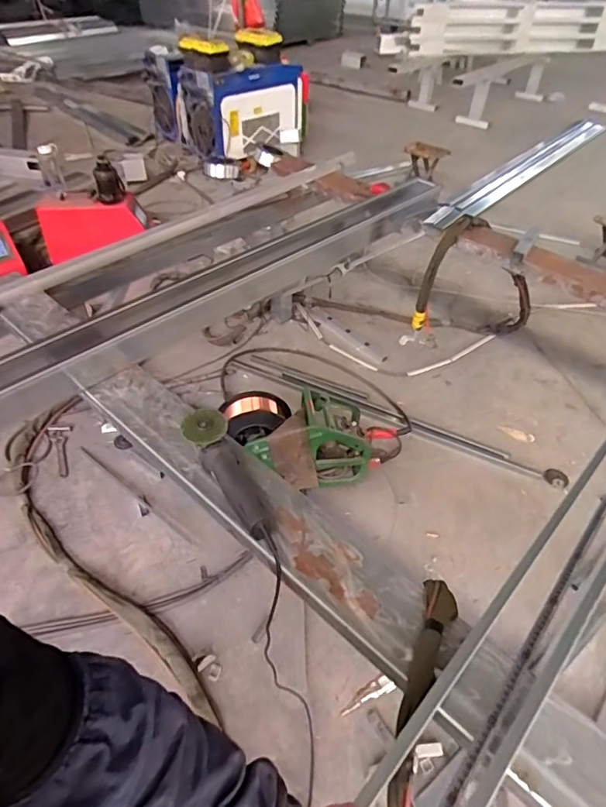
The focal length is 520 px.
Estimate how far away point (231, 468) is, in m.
0.987
